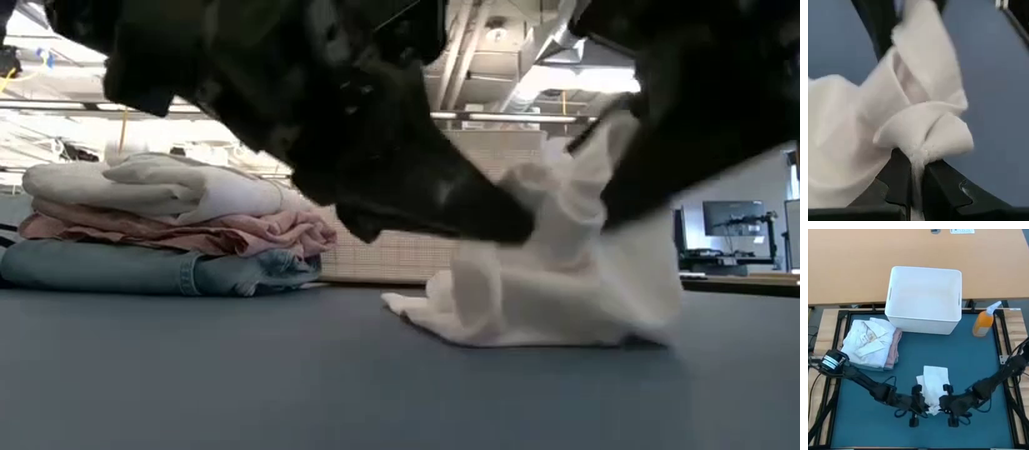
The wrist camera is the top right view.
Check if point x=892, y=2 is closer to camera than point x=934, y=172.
no

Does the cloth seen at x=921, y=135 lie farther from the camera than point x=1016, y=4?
no

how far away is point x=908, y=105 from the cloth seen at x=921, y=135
19 mm

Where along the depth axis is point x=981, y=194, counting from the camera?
66 mm

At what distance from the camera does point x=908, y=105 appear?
109 mm

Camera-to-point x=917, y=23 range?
111 mm

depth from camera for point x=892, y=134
101 mm

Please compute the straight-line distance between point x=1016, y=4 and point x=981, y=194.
500 mm

